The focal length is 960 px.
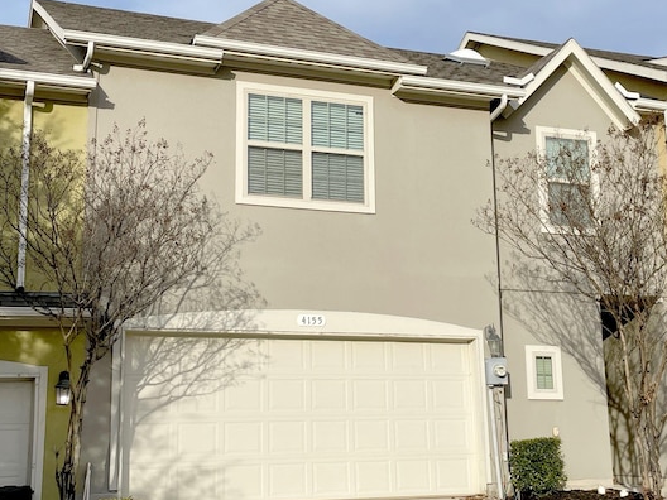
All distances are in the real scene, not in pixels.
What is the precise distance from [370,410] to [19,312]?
5.24m

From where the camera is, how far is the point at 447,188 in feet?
50.2

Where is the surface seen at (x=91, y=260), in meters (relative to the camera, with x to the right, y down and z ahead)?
(-3.00, 0.13, 11.94)

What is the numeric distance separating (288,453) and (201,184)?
4.06 m

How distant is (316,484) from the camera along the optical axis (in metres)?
13.8

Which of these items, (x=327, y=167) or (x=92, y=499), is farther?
(x=327, y=167)

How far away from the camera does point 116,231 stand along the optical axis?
1222 cm

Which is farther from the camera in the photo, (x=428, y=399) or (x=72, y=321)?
(x=428, y=399)

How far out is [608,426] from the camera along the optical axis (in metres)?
15.7

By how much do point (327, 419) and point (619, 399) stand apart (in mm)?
6155

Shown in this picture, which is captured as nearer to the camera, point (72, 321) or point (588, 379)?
point (72, 321)

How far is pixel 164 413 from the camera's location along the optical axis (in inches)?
518

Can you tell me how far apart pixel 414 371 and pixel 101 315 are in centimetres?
502

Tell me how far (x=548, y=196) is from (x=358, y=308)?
11.8 ft

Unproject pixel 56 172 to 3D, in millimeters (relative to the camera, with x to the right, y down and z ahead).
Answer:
(-3737, -1048, 12984)

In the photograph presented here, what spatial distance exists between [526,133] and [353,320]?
4.73m

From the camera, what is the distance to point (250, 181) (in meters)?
14.2

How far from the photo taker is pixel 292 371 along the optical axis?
14.0 m

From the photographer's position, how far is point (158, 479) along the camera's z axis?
509 inches

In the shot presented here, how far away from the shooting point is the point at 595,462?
50.2 ft

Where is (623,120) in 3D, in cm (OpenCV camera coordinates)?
(513, -229, 1677)
